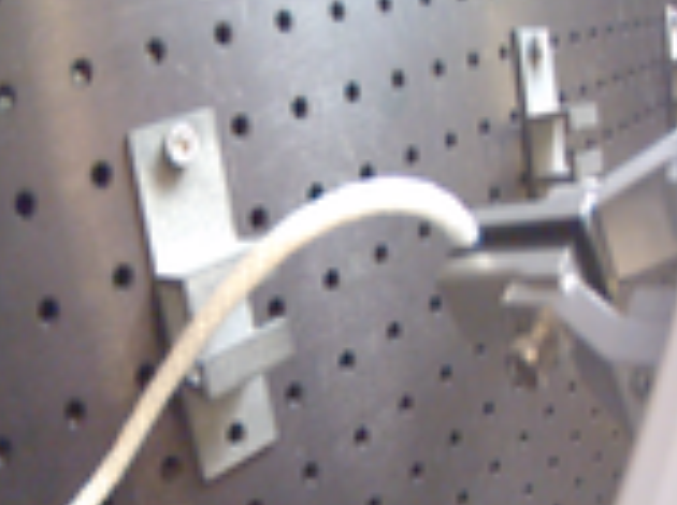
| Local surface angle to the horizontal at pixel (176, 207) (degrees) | 1° |
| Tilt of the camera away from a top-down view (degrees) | 35° |
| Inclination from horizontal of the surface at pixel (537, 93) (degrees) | 2° |
